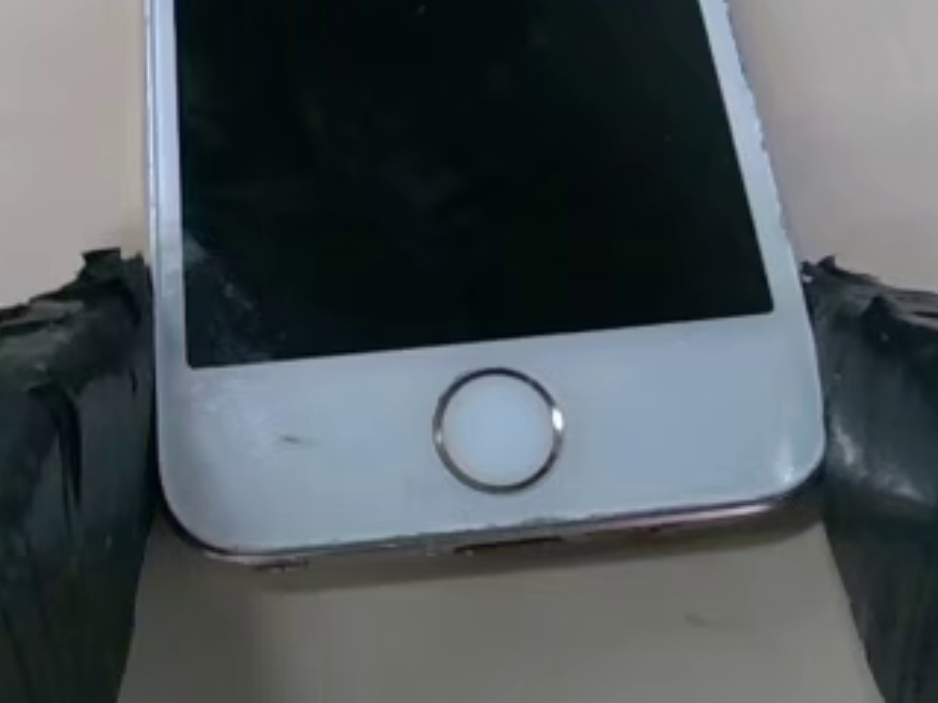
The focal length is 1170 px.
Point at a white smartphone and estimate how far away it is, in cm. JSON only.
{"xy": [480, 298], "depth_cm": 9.6}
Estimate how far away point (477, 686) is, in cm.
9.0
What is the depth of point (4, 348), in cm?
8.1
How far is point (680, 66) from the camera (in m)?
0.10
